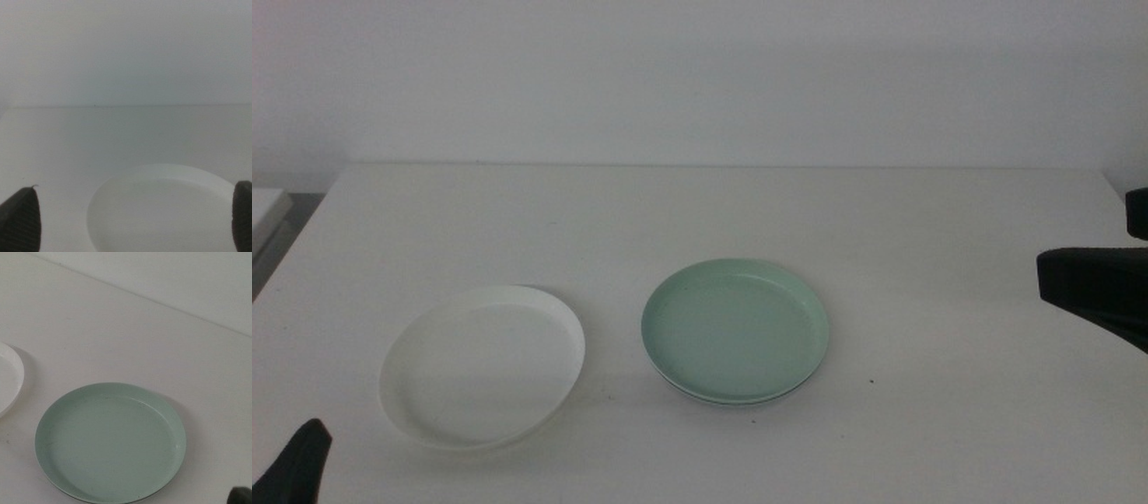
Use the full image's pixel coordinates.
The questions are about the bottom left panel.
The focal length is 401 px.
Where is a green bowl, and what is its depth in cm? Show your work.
Pixel: (106, 443)
Opposite edges: (35, 443), (186, 443)
Size in the image = 186 - 35 = 151 px
Physical size ≈ 18.8 cm
Depth = focal length * physical size / size in the image = 401 * 18.8 / 151 = 49.9 cm
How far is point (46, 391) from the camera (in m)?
0.578
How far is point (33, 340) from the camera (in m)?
0.646
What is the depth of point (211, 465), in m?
0.488
